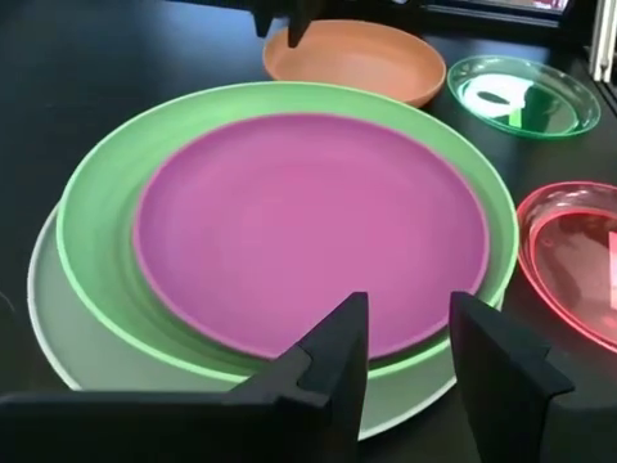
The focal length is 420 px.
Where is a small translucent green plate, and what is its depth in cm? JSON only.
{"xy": [528, 100], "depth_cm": 43.7}
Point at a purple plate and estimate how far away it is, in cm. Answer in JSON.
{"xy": [304, 210], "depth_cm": 28.1}
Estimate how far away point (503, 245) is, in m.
0.240
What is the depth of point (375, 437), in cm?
20.0
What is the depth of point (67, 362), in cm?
18.9
